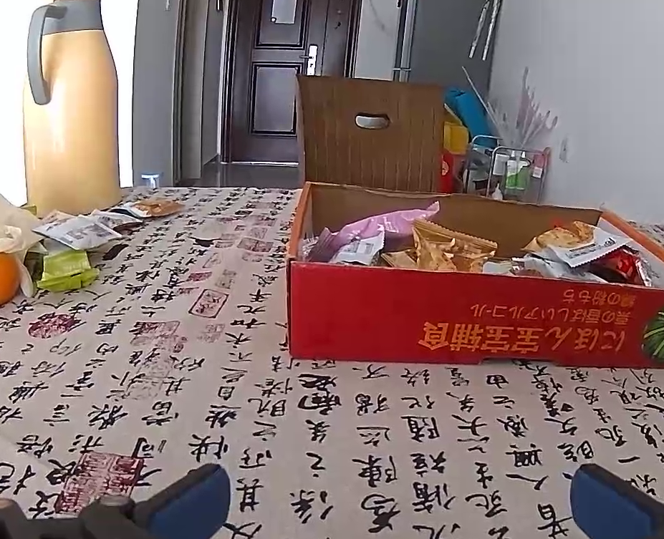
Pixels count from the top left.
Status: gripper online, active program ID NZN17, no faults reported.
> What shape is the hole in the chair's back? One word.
Oval
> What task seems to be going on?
The robot seems to be sorting small packets between the table and a box.
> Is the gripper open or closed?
The gripper is open.
> Give me the range from the camera to the yellow thermos jug at pixel 73,102. Answer in a sentence.
The yellow thermos jug at pixel 73,102 appears at a camera distance of 23.7 in.
> How far does the red cardboard box at pixel 498,331 lie from the point of view of this shot? Answer in a sentence.
The red cardboard box at pixel 498,331 lies at roughly 13.4 in from the camera.
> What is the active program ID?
The active program ID is NZN17.
